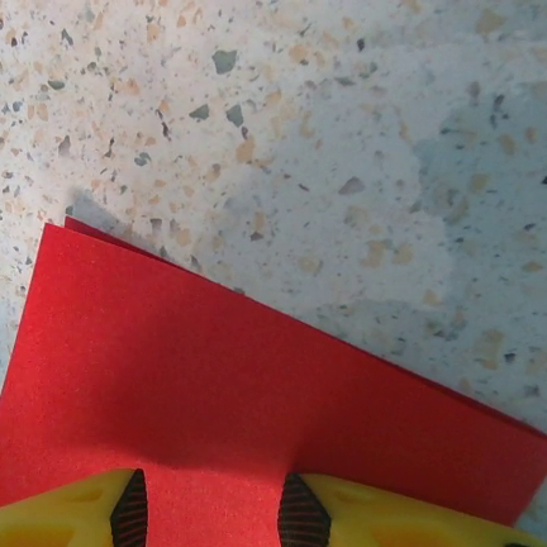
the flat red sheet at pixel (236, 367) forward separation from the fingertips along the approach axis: 0.9 cm
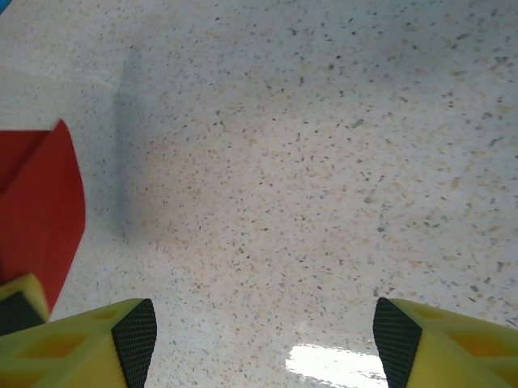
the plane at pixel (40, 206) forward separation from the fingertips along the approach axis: 15.2 cm
